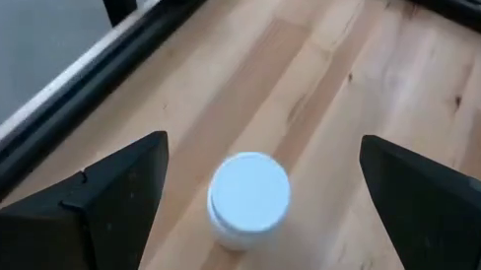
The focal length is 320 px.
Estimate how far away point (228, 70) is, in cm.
25.8
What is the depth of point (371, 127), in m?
0.241
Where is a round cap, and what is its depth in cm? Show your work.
Pixel: (250, 187)
Endpoints: (210, 192), (290, 192)
Size in the image = 290 - 210 = 80 px
Actual size: about 3.5 cm
Distance = focal length * actual size / size in the image = 320 * 3.5 / 80 = 14.0 cm
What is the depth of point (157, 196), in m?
0.097
